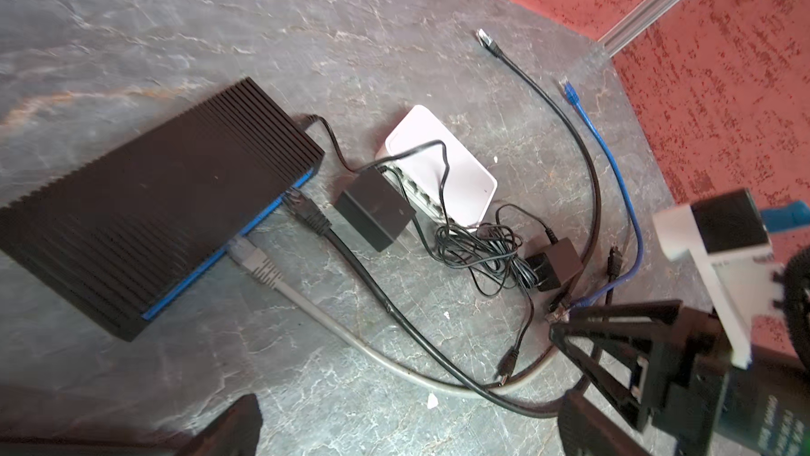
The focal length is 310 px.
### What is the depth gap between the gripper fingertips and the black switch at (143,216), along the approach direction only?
The forward distance from the fingertips along the gripper's axis to the black switch at (143,216) is 7.6 centimetres.

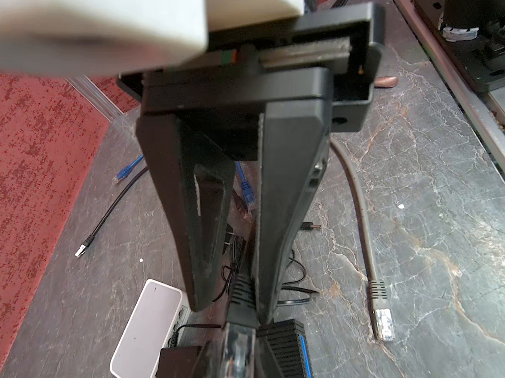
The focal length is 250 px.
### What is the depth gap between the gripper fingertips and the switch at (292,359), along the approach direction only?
The forward distance from the fingertips along the gripper's axis to the switch at (292,359) is 6.8 centimetres.

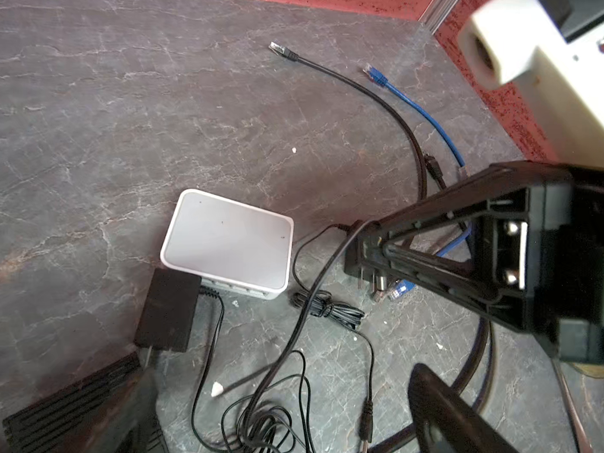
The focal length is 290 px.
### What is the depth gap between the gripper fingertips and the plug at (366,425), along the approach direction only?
The forward distance from the fingertips along the gripper's axis to the plug at (366,425) is 7.5 centimetres.

